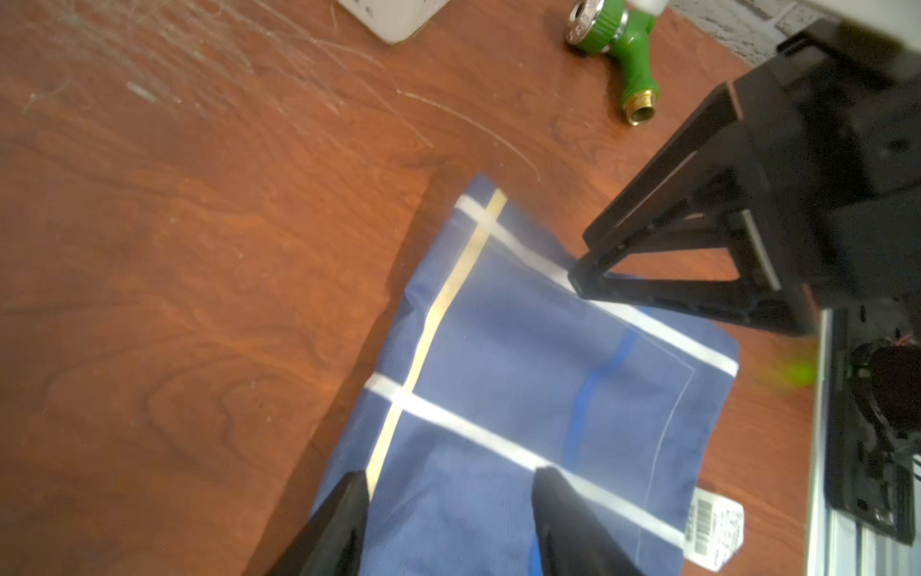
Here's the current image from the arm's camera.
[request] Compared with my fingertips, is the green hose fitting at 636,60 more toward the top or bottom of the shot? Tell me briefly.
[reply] The green hose fitting at 636,60 is nearer the top of the shot than the fingertips.
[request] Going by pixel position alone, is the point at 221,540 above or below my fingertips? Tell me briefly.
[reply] In the photo, the point at 221,540 is below the fingertips.
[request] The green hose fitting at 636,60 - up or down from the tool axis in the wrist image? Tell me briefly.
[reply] Up, in its own frame.
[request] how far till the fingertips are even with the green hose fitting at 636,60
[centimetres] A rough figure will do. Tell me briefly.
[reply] 25 cm.
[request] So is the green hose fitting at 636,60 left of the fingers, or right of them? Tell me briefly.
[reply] Right for the green hose fitting at 636,60.
